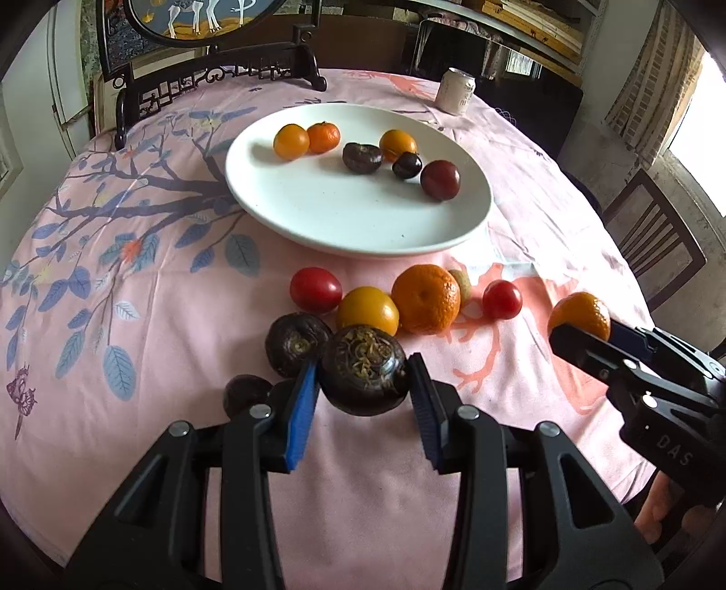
If a depth map placed the wrinkled dark fruit near [364, 380] at the distance where the red tomato near [316, 292] really is, would the mapped distance for the wrinkled dark fruit near [364, 380] be too high or too low?
Too high.
Judging sizes from this photo as if everything were the same distance away, would you underestimate or overestimate the size of the red tomato near [316, 292] relative to the wrinkled dark fruit near [364, 380]?
Underestimate.
